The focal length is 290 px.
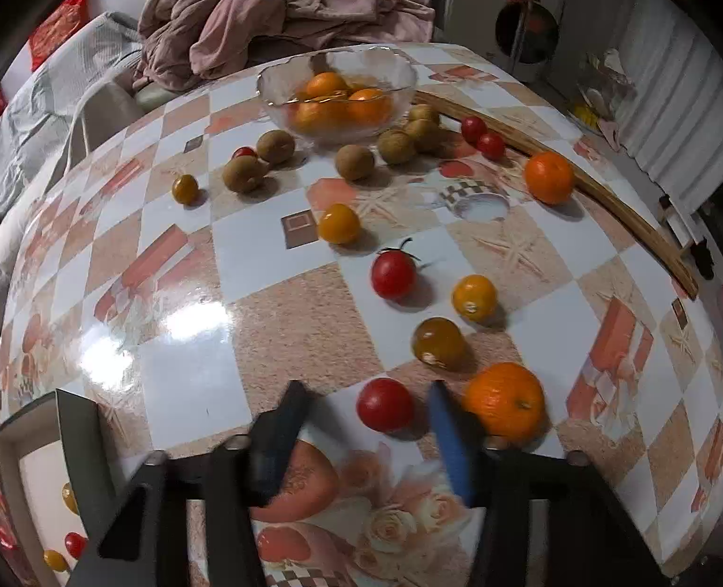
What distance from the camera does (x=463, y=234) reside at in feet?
0.523

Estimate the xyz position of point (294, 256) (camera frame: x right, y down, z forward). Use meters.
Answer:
(-0.036, -0.020, 0.155)

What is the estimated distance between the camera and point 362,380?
126 mm

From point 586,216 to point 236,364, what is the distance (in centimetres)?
25.5

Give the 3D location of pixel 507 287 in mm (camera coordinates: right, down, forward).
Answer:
(79, -4, 144)

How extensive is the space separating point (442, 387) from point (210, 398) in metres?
0.108

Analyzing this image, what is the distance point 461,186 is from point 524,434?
153 mm

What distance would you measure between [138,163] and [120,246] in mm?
126

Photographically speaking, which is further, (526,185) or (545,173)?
(526,185)

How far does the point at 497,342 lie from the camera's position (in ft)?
0.430

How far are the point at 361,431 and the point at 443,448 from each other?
42 millimetres

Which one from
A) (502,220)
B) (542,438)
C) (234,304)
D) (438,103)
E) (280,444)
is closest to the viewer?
(280,444)

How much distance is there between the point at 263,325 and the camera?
5.44 inches

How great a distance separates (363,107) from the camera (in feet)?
0.521

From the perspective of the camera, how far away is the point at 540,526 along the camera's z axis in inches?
3.41

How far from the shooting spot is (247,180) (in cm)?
16.6

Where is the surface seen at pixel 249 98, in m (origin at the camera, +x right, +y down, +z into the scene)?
(-0.124, -0.220, 0.253)

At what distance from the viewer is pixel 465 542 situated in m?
0.088

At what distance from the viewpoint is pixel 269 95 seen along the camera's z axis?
0.183 m

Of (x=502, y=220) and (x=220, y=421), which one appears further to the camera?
(x=502, y=220)

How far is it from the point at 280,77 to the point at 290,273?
7.27 inches

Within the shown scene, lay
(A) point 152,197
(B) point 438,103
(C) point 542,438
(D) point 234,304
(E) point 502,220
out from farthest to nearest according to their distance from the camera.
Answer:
(B) point 438,103, (A) point 152,197, (E) point 502,220, (D) point 234,304, (C) point 542,438
